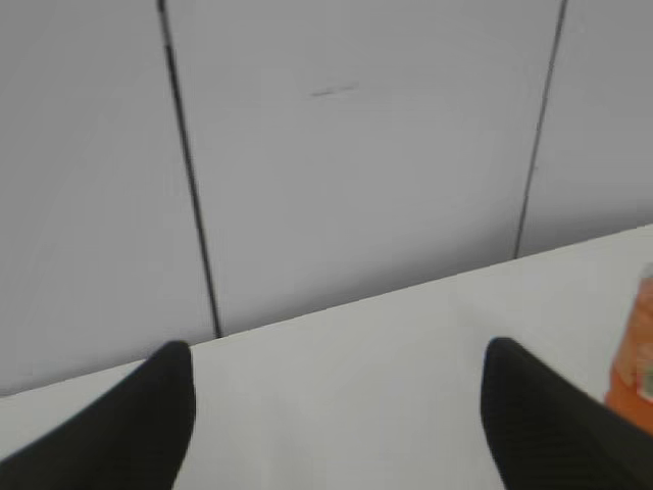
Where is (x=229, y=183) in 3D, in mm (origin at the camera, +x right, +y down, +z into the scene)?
(-91, -42, 468)

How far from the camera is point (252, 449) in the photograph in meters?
0.397

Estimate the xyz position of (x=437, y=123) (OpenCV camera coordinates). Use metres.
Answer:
(0.114, -0.109, 0.520)

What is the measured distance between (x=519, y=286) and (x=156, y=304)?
0.379 metres

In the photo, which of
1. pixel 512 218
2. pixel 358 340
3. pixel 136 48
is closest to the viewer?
pixel 136 48

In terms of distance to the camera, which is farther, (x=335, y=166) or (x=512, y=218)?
(x=512, y=218)

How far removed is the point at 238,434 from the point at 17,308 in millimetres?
235

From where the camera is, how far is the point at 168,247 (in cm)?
48.3

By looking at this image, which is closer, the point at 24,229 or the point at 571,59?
the point at 24,229

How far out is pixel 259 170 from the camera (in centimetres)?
47.2

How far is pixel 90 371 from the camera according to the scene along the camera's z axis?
1.657 ft

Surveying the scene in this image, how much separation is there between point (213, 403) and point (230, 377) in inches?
1.23

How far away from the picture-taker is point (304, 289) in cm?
56.3

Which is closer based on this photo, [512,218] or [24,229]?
[24,229]

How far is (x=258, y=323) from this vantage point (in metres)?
0.554

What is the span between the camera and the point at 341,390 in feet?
1.440

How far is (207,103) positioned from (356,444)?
30.1 cm

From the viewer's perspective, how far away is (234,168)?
46.2 cm

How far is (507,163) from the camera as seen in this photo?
1.928 feet

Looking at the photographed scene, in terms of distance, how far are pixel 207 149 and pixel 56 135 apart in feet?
0.381

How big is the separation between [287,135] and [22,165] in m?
0.216

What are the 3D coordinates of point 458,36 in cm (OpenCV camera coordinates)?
(12.5, -18.1, 47.7)

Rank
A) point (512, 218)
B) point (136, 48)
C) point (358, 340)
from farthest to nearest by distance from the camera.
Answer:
point (512, 218) > point (358, 340) > point (136, 48)
